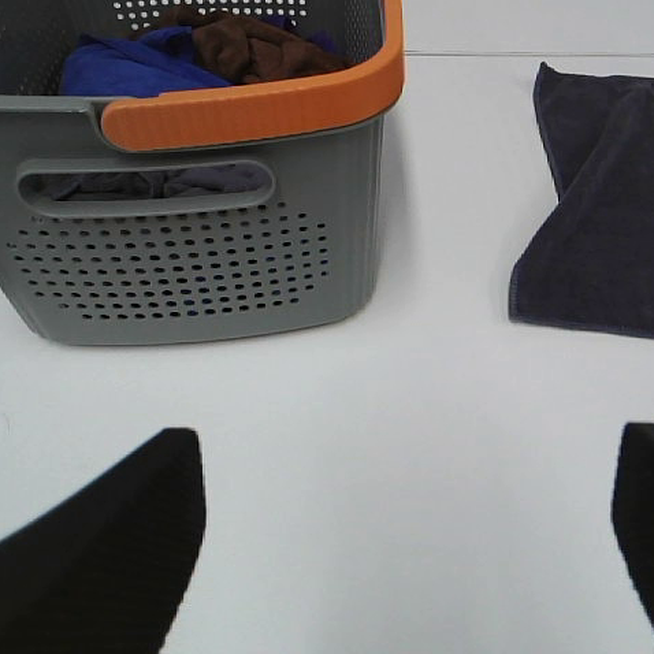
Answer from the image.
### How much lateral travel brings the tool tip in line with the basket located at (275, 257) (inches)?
2.8 left

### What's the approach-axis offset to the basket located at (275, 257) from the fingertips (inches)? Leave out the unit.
10.6

